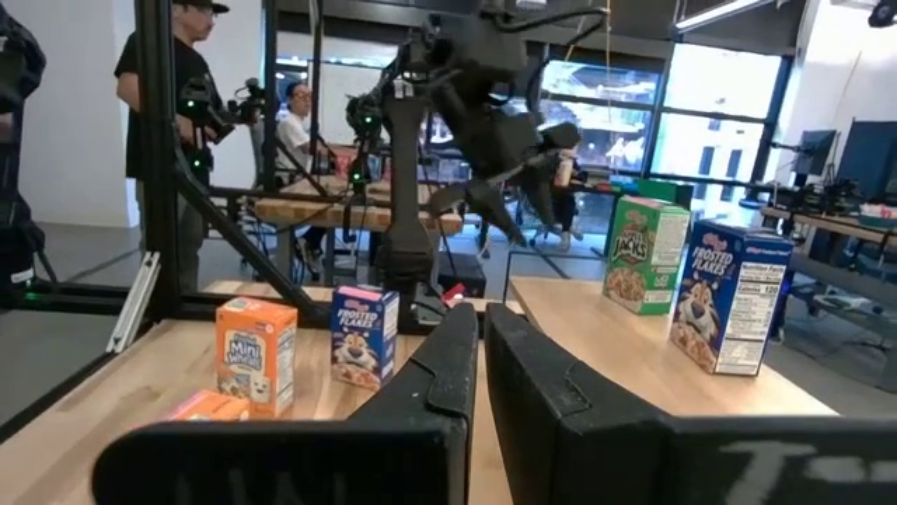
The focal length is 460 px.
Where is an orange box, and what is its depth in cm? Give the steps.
Location: (254, 321)
Endpoints: (216, 358), (293, 358)
Apparent span = 293 − 216 = 77 px
True span ≈ 8.1 cm
Distance = focal length × true span / apparent span = 460 × 8.1 / 77 = 48.4 cm
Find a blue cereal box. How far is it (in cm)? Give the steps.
Location: (736, 260)
Endpoints: (712, 373), (745, 227)
Apparent span = √((745 − 712)² + (373 − 227)²) = 150 px
True span ≈ 12.4 cm
Distance = focal length × true span / apparent span = 460 × 12.4 / 150 = 38.0 cm
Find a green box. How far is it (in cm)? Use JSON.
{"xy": [649, 233], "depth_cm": 49.7}
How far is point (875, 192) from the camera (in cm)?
329.4
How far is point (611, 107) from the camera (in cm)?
467.7
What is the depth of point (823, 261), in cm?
345.2
